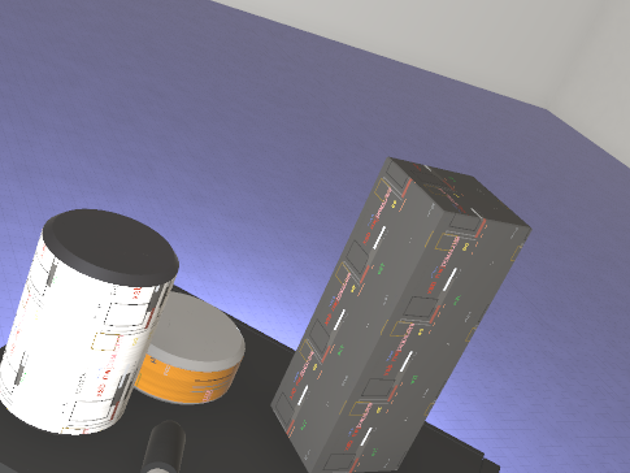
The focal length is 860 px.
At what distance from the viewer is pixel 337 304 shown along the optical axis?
0.54 meters

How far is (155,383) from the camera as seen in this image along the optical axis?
53.9 cm

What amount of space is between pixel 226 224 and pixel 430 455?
4.755 feet

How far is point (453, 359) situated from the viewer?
1.766 ft

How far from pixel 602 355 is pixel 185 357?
1.89 meters

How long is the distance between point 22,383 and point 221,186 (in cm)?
174.1

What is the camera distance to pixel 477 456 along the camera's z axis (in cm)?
63.1

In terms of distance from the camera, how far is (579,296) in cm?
254.6

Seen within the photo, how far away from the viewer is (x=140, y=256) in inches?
18.47

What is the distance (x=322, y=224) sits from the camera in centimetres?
224.8

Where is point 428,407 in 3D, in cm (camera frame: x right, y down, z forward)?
(7.3, 11.1, 55.4)

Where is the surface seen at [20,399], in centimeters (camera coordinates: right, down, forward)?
(-16.0, 8.9, 47.7)

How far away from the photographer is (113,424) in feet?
1.66

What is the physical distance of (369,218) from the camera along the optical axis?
52.0cm

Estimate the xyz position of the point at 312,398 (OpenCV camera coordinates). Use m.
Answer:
(-0.002, 0.103, 0.547)
